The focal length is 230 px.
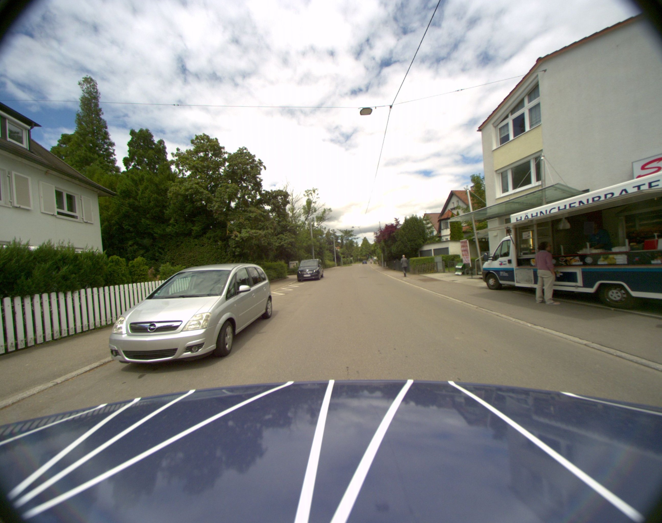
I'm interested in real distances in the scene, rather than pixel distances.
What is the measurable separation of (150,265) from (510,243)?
21.7 meters

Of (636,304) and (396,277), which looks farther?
(396,277)

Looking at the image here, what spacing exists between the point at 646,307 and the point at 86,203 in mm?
22308

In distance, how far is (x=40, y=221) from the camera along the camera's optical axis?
10.5 meters

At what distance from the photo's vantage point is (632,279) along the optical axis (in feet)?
15.8

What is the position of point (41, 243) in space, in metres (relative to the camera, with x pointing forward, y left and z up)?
(10.45, 13.08, 0.92)

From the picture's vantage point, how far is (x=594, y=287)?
18.0ft

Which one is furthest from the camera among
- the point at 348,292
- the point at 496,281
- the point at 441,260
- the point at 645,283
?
the point at 441,260

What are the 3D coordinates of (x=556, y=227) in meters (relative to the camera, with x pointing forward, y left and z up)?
(7.03, -6.79, 1.12)

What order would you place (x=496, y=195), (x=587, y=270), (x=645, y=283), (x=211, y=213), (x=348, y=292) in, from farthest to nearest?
(x=211, y=213) > (x=496, y=195) > (x=348, y=292) > (x=587, y=270) > (x=645, y=283)

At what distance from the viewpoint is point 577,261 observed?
5.92m

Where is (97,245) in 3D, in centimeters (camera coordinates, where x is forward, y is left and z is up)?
(1356, 1369, 112)

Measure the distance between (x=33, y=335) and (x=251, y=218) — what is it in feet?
43.5

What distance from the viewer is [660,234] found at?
5.63m

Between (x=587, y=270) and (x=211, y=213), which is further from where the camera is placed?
(x=211, y=213)

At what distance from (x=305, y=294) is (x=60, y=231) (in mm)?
12375

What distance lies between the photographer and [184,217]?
656 inches

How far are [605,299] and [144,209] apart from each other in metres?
22.7

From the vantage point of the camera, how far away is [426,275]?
716 inches

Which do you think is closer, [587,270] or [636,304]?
[636,304]

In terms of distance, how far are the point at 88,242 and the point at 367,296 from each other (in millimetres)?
15560

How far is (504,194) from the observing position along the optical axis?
13511 millimetres

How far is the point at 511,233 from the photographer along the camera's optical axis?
7553 mm
